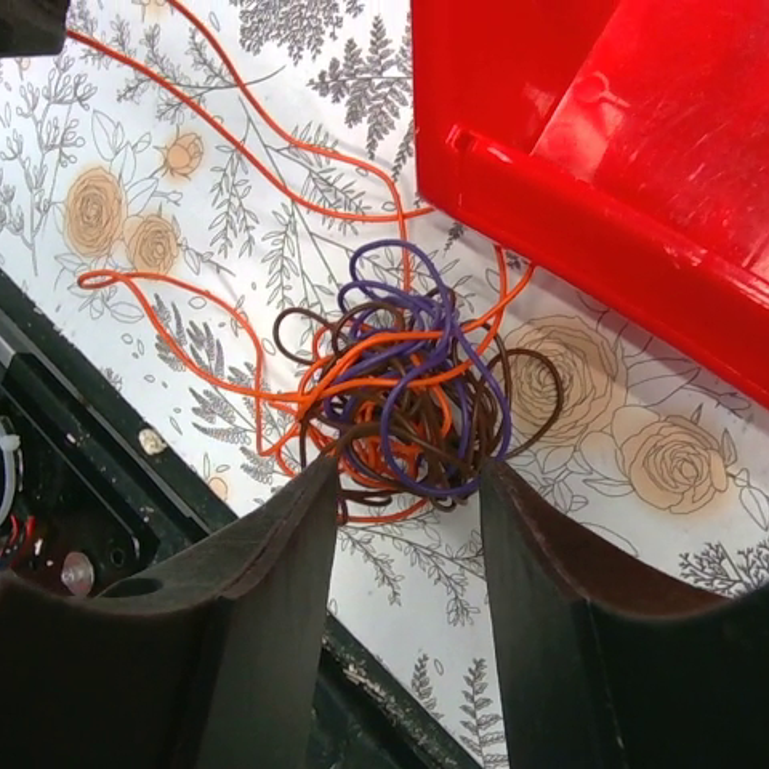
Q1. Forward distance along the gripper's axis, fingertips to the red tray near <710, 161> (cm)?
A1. 7 centimetres

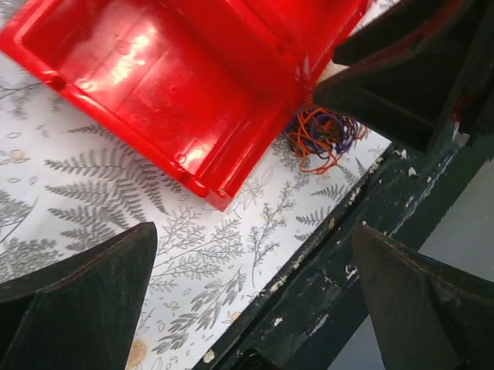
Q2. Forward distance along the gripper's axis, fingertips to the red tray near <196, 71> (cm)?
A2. 18 centimetres

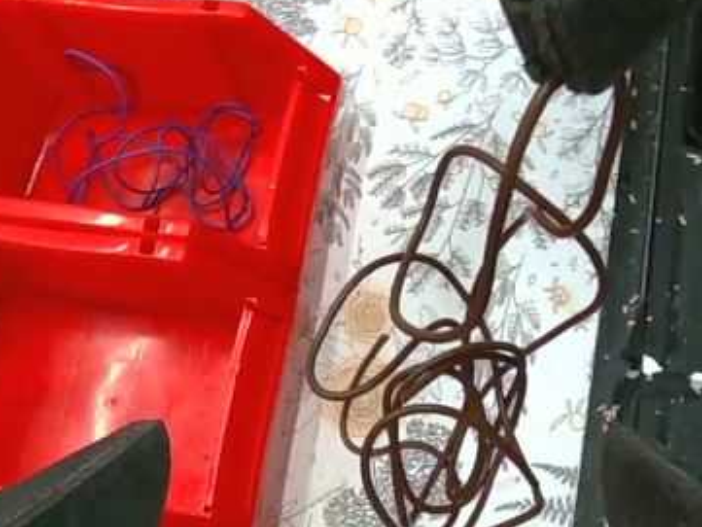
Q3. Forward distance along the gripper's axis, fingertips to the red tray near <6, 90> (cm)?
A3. 26 centimetres

